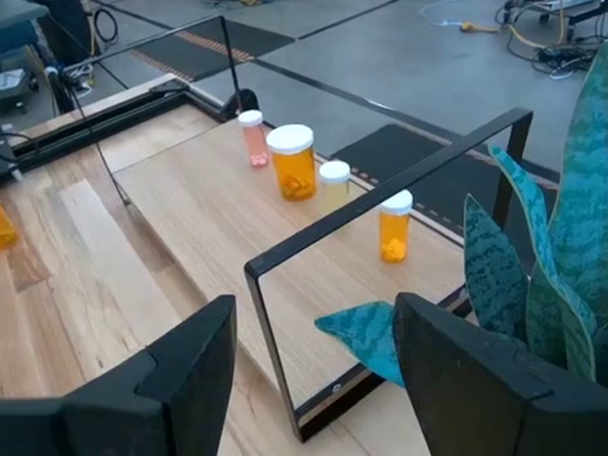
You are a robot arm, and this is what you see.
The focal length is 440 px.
(1) Setting something down next to the small pinkish bottle at (251,117) but not between the small pinkish bottle at (251,117) and the small orange bottle at (397,214), which side of the small pinkish bottle at (251,117) should it go, left or right?
Solution: Left.
(2) Sorting the small pinkish bottle at (251,117) and the small orange bottle at (397,214) by pixel x in descending order, which comes first, the small orange bottle at (397,214) or the small pinkish bottle at (251,117)?
Solution: The small orange bottle.
